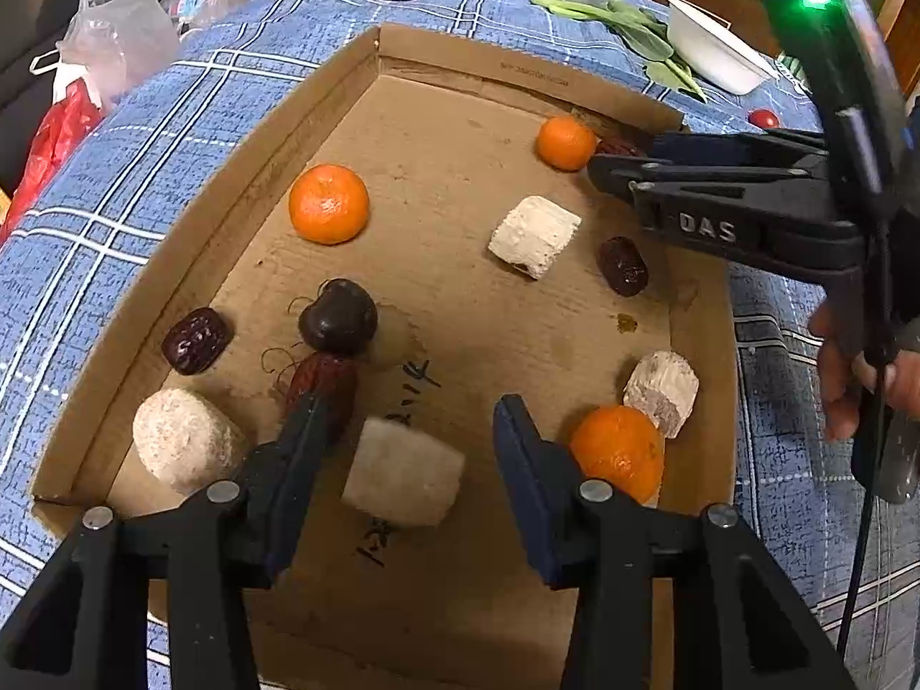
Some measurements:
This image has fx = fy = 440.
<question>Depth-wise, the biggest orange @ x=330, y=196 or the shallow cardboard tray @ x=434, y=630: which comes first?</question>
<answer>shallow cardboard tray</answer>
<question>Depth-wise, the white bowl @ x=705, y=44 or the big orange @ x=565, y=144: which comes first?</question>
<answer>big orange</answer>
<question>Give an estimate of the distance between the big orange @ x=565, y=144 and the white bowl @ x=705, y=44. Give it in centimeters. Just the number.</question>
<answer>27.6</answer>
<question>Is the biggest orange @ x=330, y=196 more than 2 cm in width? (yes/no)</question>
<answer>yes</answer>
